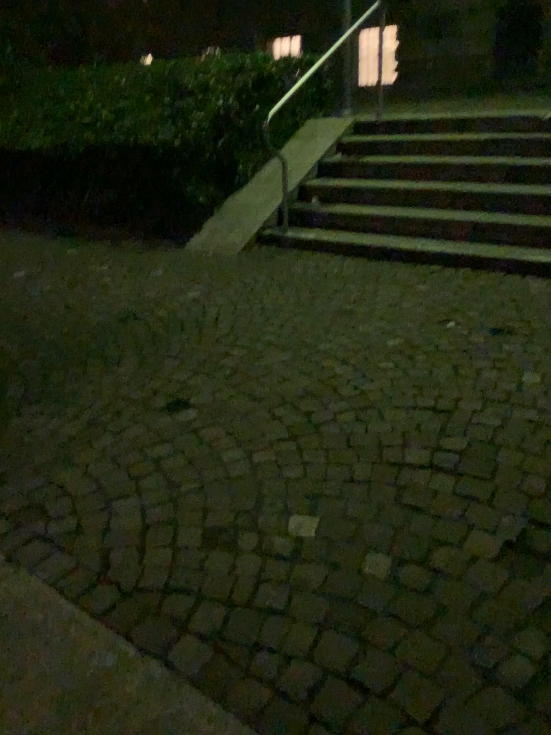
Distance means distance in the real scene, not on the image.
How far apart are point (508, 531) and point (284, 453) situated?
2.64ft

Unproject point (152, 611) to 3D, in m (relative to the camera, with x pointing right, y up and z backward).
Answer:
(-0.31, -0.64, -1.54)

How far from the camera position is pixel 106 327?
3.60 meters

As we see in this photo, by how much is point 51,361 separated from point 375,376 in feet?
5.45

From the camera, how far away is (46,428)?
250 centimetres

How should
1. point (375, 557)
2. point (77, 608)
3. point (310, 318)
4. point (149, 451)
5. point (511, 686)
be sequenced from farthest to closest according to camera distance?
point (310, 318)
point (149, 451)
point (375, 557)
point (77, 608)
point (511, 686)

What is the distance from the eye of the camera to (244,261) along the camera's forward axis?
15.5ft

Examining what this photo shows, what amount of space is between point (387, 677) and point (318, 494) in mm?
704

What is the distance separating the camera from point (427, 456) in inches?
84.9

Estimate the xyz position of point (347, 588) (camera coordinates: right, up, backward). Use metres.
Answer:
(0.19, -0.60, -1.60)

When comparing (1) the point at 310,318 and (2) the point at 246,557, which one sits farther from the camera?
(1) the point at 310,318

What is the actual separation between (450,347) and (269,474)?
1.33 meters

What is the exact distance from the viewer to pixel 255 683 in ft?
4.43

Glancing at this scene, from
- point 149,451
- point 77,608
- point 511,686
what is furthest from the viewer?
point 149,451

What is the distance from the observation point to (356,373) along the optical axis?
9.18 ft

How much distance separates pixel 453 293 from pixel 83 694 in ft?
9.74

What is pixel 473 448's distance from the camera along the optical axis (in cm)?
217

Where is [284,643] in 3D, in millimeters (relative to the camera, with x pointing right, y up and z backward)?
(23, -672, -1438)

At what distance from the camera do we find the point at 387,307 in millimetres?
3539

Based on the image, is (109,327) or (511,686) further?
(109,327)

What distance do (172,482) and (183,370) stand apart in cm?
91

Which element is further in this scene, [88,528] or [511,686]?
[88,528]

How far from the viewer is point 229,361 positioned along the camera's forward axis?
297cm
